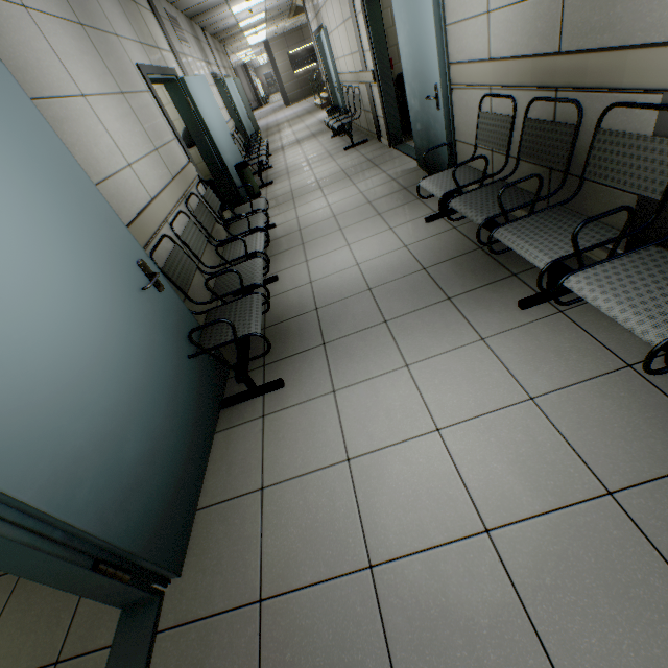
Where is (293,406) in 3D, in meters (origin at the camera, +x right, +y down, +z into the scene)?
(-0.26, 0.48, 2.20)

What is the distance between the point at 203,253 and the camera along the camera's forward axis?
141 inches

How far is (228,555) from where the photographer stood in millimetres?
1619

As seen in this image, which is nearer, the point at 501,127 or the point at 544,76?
the point at 544,76

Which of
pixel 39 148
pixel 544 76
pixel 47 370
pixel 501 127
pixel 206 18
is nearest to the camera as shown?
pixel 47 370

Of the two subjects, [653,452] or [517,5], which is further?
[517,5]

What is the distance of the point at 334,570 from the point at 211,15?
12115 mm

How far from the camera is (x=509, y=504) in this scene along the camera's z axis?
4.60 ft

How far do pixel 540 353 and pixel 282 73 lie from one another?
24.3 metres

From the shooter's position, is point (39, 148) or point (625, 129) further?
point (625, 129)

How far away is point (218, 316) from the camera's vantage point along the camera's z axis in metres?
2.45

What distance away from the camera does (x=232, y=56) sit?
19812 mm

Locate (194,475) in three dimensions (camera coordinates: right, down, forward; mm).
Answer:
(-788, 800, 1889)

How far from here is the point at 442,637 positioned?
117 cm

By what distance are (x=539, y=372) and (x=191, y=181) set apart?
4.02 meters

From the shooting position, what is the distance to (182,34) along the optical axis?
6.53m

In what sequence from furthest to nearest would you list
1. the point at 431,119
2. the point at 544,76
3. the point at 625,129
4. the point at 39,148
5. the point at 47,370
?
the point at 431,119 > the point at 544,76 > the point at 625,129 > the point at 39,148 > the point at 47,370

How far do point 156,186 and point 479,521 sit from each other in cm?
350

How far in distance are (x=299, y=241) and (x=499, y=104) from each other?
8.04 ft

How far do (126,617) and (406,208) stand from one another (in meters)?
4.11

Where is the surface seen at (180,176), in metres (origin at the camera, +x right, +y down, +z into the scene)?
(-1.66, -1.69, 3.60)

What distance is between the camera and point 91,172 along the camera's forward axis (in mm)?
2186

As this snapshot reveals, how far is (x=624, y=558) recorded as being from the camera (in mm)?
1172
